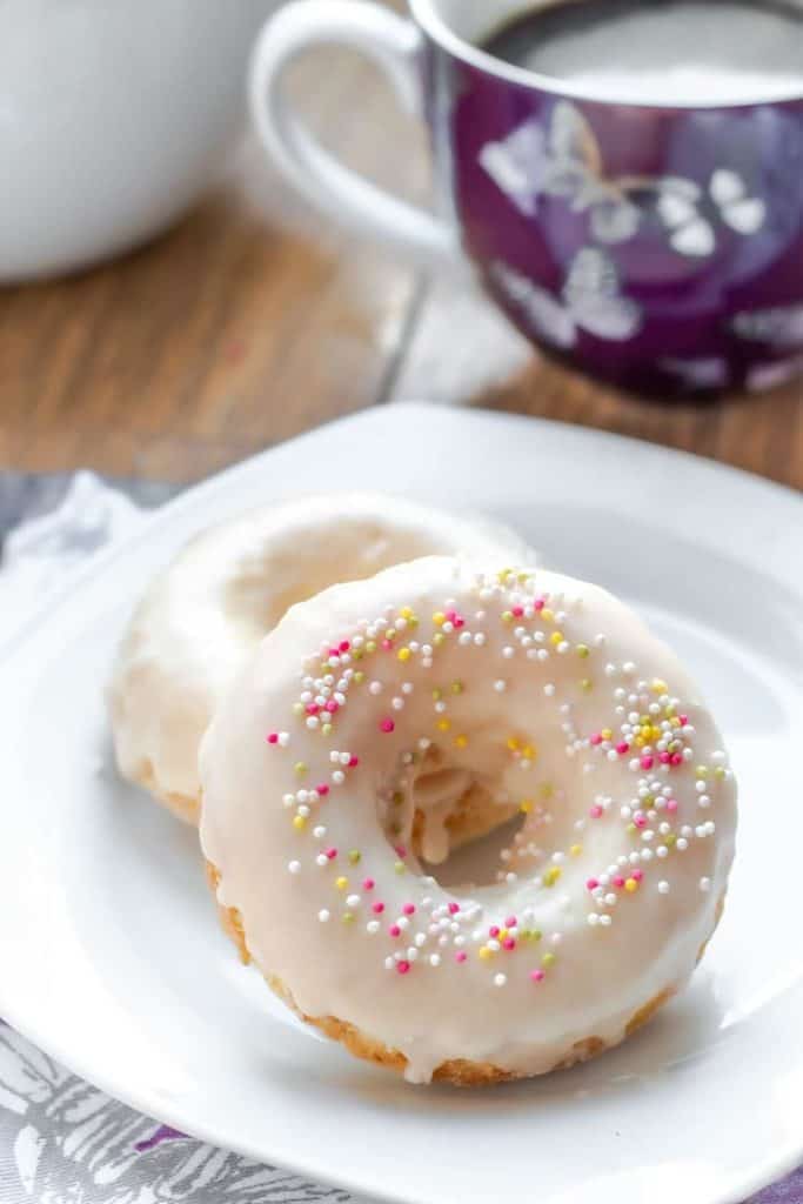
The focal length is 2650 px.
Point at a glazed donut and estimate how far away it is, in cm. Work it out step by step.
Position in the image: (514, 742)
Edge pixels: (225, 699), (709, 937)
Apparent size = √((709 − 225)² + (937 − 699)²) = 539 px
True size ≈ 7.8 cm
Distance from the camera = focal length × true size ÷ apparent size = 2650 × 7.8 ÷ 539 = 38.3 cm
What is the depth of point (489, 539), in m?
0.439
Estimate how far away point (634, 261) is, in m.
0.468
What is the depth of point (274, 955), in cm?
37.8
